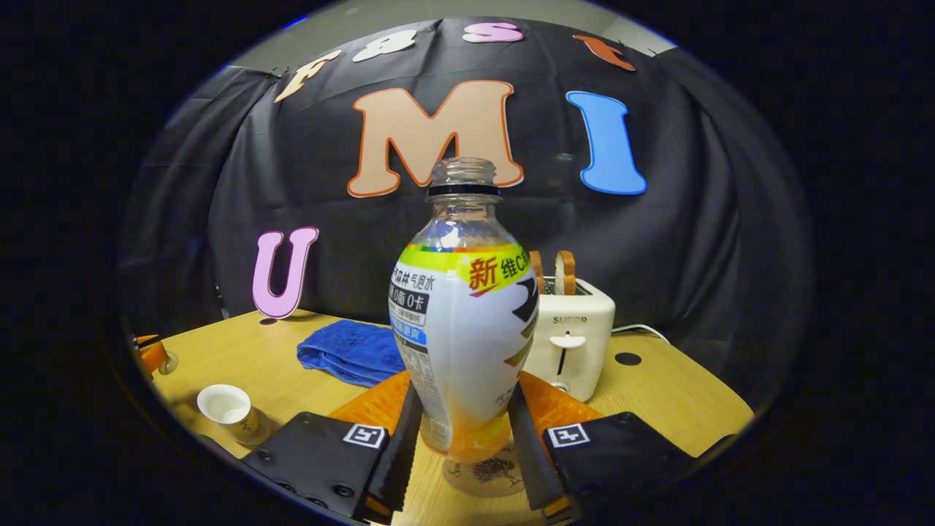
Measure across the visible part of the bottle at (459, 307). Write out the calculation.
True size ~ 4.8 cm
Edges: (389, 292), (535, 325)
Size in the image = sqrt((535 - 389)**2 + (325 - 292)**2) = 150 px
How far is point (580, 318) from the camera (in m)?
0.18
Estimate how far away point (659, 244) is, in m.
0.36
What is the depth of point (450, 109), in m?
0.36
